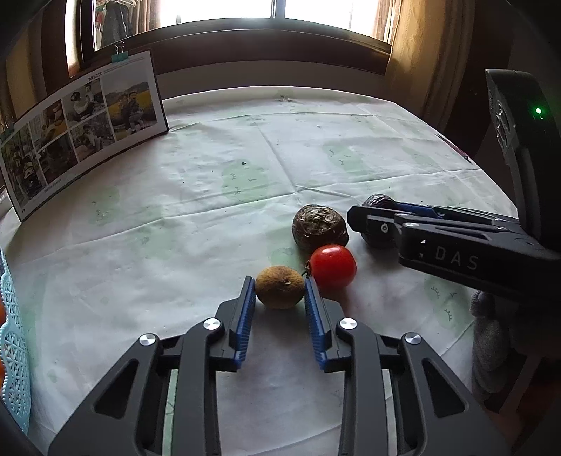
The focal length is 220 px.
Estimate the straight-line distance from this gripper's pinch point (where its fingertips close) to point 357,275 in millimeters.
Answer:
55

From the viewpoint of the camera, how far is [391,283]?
0.447 ft

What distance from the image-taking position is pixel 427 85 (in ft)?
1.80

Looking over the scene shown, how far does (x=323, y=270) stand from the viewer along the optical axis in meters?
0.12

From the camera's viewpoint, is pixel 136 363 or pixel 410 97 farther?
pixel 410 97

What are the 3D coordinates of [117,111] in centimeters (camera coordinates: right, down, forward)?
(-22.3, -16.4, 20.1)

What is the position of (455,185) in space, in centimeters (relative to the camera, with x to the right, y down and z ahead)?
(26.0, -6.5, 23.3)

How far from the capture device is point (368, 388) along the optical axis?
44mm

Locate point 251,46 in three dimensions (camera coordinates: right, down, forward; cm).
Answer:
(-8.2, -56.2, 47.9)

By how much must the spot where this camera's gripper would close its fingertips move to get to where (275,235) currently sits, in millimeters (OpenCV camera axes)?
(-2, -30, 27)

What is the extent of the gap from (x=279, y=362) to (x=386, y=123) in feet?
1.38

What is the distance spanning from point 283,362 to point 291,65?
0.76 metres

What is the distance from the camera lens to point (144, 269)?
0.13m

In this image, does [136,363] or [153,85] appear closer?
[136,363]

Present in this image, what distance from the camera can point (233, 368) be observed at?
0.06 meters

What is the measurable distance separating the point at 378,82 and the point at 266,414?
1005mm

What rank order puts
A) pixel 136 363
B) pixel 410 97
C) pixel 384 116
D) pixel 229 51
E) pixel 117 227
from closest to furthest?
pixel 136 363 → pixel 117 227 → pixel 384 116 → pixel 229 51 → pixel 410 97

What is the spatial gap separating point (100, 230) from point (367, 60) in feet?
3.11

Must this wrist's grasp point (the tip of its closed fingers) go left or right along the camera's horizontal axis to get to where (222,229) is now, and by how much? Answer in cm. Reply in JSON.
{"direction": "left", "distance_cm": 4.2}

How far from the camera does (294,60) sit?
0.55 meters

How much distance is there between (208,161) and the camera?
213 millimetres

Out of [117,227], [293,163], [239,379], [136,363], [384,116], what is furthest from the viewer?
[384,116]

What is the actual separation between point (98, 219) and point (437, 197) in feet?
1.22

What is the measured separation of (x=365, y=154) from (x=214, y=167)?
0.603 feet

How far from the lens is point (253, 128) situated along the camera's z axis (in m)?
0.27

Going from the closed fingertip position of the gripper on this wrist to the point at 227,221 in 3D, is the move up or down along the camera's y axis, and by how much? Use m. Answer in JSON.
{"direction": "up", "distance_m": 0.041}

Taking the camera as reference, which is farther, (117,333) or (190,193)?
(190,193)
